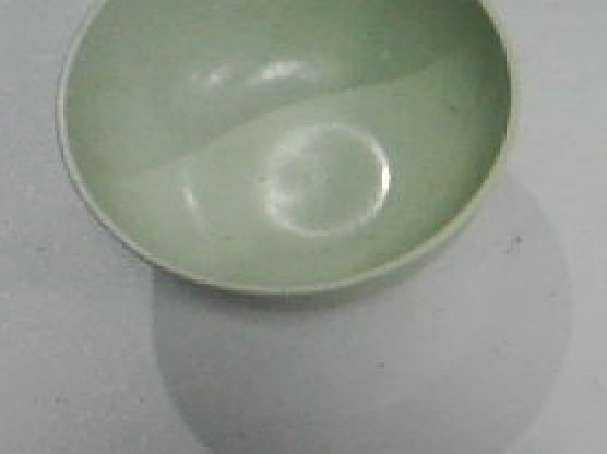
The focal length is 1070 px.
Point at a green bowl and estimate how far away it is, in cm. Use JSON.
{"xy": [289, 112], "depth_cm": 38.4}
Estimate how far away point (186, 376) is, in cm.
34.0
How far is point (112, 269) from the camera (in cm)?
35.6
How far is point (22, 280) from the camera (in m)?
0.352
